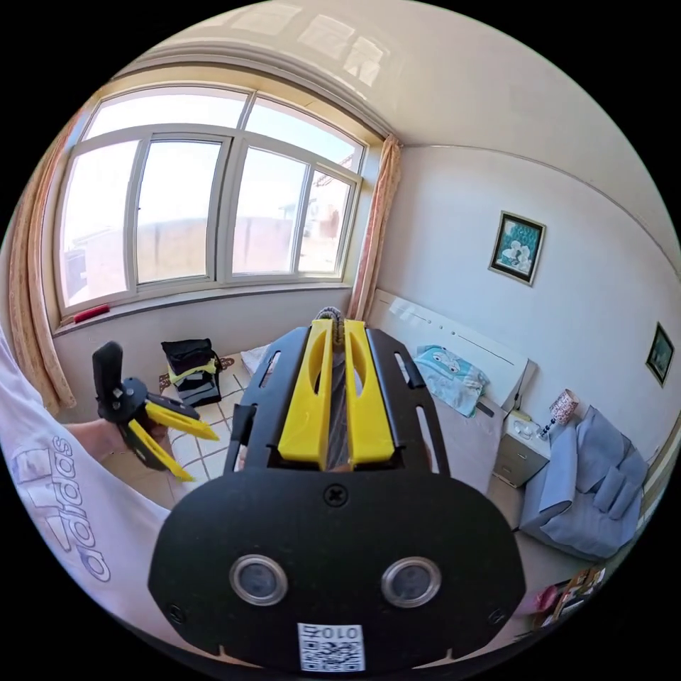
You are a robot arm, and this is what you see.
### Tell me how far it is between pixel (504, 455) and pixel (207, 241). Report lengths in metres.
3.03 meters

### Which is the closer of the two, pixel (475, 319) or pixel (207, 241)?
pixel (207, 241)

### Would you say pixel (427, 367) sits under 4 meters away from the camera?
yes

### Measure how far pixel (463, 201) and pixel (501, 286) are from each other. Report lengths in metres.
0.90 meters

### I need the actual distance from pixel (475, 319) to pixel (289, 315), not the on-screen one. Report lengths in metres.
1.75 meters

